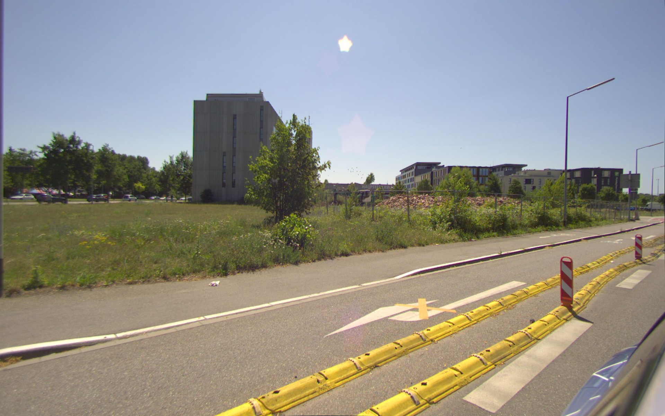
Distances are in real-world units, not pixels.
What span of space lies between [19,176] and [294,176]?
86.6m

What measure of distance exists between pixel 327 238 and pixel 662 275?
310 inches

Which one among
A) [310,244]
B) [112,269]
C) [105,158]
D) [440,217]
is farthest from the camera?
[105,158]

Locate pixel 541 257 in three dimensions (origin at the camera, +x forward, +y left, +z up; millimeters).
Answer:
(10099, -6265, -1502)

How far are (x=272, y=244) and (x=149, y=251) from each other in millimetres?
2991

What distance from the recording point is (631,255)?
1074 cm

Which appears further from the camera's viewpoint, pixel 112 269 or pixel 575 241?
pixel 575 241

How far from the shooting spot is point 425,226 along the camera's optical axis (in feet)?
49.7

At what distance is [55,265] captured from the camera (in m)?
6.35

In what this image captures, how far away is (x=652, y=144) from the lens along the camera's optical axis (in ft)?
132

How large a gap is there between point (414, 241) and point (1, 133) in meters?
10.3

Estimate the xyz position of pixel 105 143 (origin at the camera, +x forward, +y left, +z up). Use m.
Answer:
(61.03, 39.43, 10.35)

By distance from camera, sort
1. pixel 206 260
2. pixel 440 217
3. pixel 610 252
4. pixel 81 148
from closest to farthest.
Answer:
pixel 206 260
pixel 610 252
pixel 440 217
pixel 81 148

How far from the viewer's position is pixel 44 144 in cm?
5034

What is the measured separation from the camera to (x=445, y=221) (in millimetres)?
14617

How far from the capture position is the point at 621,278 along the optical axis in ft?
23.5

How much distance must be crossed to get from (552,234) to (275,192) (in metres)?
13.8

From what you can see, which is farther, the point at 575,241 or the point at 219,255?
the point at 575,241

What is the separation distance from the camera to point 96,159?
54057 millimetres

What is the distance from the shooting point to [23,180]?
75.7 m

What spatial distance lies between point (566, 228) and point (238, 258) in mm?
21975

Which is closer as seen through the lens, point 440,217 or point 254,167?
point 440,217

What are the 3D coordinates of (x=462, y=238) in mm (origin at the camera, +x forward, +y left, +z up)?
(13311, -5216, -1292)
